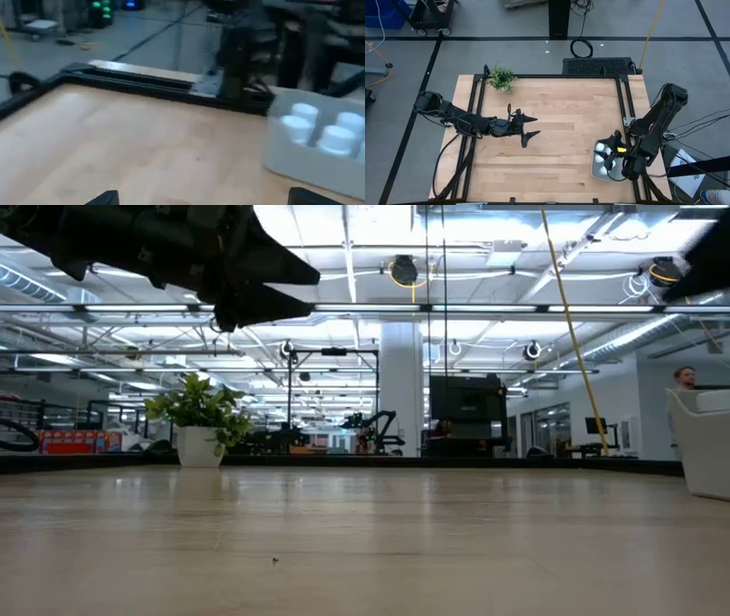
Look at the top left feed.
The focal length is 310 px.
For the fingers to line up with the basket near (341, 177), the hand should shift 19.7 centimeters right.
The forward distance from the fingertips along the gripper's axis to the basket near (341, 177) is 24.6 centimeters.
